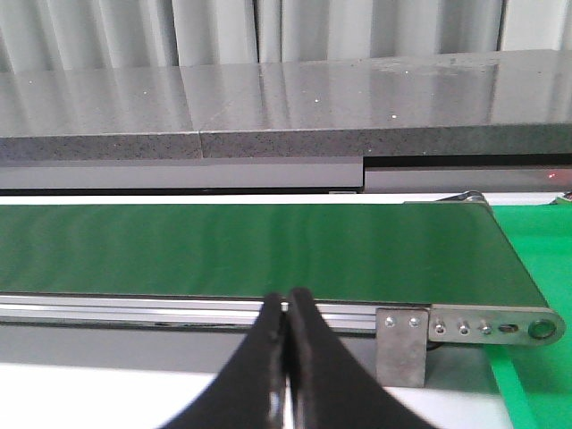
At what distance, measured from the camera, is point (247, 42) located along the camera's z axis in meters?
1.18

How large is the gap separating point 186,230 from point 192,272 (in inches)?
2.83

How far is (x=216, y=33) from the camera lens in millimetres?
1209

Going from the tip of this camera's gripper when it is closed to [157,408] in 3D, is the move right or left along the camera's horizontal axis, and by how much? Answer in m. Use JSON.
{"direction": "left", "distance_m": 0.096}

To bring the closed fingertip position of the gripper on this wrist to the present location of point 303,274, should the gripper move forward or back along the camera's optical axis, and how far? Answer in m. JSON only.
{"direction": "forward", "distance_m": 0.214}

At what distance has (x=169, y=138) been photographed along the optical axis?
60.6 centimetres

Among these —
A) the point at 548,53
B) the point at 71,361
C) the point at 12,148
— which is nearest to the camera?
the point at 71,361

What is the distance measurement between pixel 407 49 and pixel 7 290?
1.04 meters

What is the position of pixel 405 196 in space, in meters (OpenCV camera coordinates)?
(0.159, -0.012, 0.602)

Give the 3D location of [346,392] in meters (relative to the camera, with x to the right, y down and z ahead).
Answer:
(0.009, 0.030, 0.070)

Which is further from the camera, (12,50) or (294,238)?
(12,50)

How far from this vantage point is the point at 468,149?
0.56m

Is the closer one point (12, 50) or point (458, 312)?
point (458, 312)

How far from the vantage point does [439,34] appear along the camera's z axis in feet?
3.56

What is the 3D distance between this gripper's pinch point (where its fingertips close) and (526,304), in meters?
0.23

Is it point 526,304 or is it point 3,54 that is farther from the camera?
point 3,54

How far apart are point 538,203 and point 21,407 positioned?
57.8cm

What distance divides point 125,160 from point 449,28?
0.86 meters

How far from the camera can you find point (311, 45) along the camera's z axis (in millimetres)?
1139

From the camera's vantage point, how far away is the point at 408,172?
599 millimetres

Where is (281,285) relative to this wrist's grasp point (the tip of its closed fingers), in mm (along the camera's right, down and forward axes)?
(-7, 27, 205)

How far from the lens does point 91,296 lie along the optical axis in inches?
13.02

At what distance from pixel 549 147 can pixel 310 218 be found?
0.34 m

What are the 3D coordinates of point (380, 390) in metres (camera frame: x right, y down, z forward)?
(0.015, 0.030, 0.071)

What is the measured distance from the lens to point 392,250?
1.153 feet

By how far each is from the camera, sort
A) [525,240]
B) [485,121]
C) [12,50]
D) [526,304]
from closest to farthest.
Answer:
1. [526,304]
2. [525,240]
3. [485,121]
4. [12,50]

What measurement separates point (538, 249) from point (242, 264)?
31.5cm
